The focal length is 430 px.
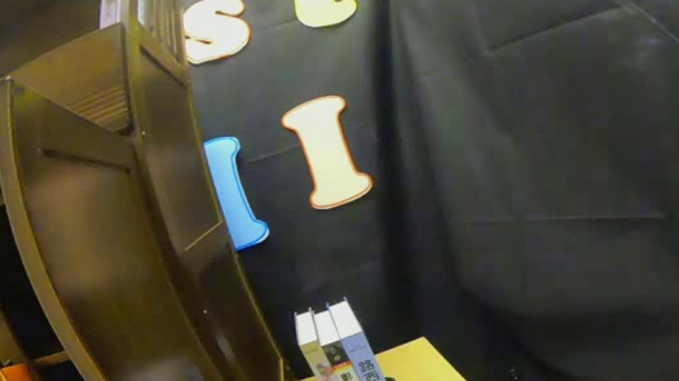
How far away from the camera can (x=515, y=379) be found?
924 millimetres

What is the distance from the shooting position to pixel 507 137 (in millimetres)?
676

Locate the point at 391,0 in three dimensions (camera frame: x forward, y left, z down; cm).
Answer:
(102.2, -10.1, -59.3)

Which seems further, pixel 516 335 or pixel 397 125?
pixel 397 125

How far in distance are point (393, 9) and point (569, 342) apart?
3.300 feet

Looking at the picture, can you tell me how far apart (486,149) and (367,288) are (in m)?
0.527

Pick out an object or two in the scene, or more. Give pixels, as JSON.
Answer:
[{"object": "cabinet", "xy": [23, 93]}]

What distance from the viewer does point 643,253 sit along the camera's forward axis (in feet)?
1.485

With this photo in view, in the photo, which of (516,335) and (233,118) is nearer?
(516,335)

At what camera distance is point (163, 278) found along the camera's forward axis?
0.372 metres

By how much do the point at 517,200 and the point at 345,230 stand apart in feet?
1.574

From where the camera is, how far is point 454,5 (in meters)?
0.762

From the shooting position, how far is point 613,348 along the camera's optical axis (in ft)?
1.707

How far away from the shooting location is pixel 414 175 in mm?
1011

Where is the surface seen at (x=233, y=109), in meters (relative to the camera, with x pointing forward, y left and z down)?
(1.016, 0.280, -0.233)

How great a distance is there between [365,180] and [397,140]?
0.467 ft

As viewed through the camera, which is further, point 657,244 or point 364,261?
point 364,261

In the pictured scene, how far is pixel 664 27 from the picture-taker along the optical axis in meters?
0.361
